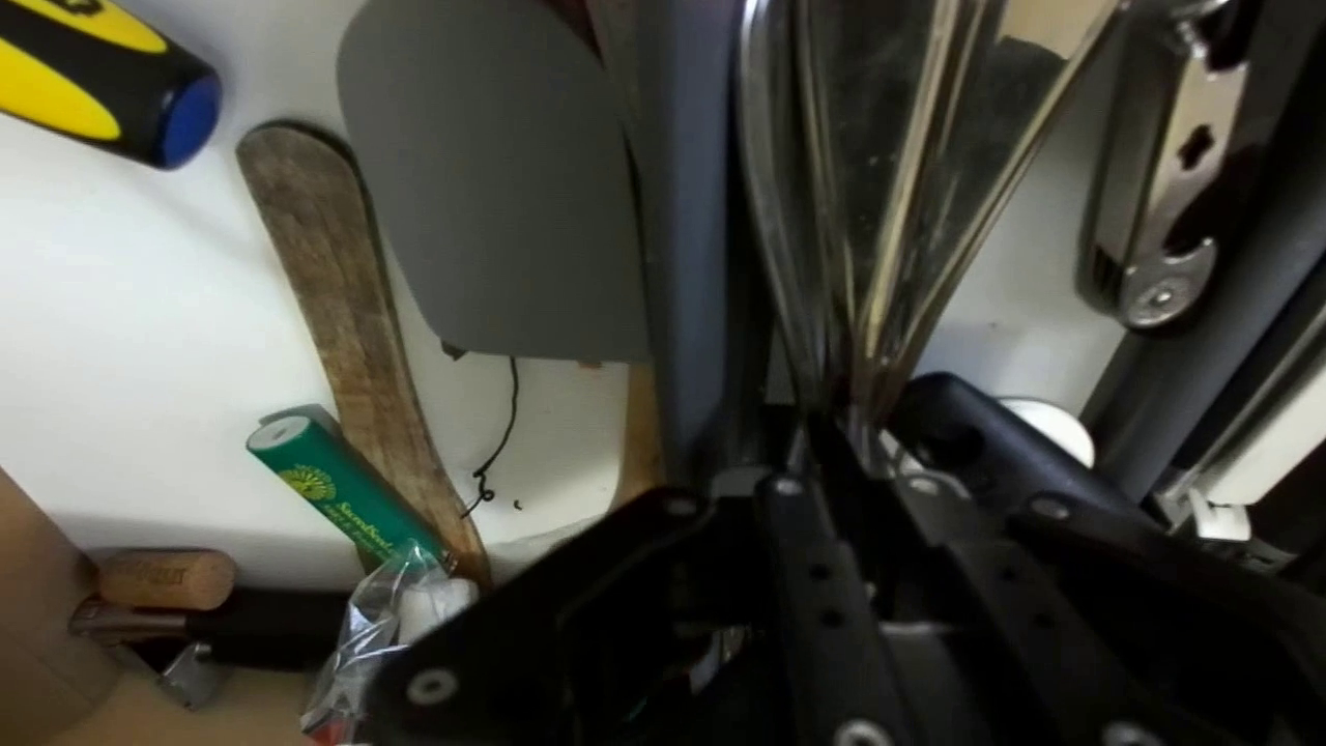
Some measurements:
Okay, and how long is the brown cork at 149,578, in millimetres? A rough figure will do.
approx. 52 millimeters
